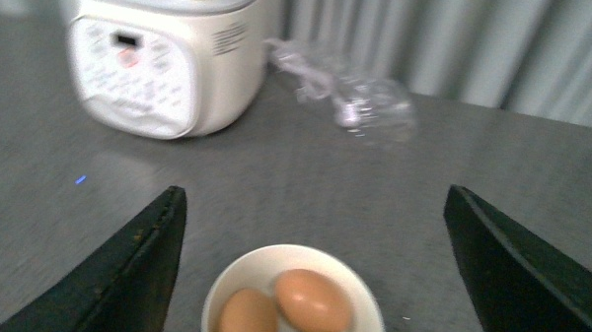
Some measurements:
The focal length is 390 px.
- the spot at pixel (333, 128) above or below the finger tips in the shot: above
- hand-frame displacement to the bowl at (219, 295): 2 in to the left, then 7 in down, then 4 in forward
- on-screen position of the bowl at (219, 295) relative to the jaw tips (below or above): below
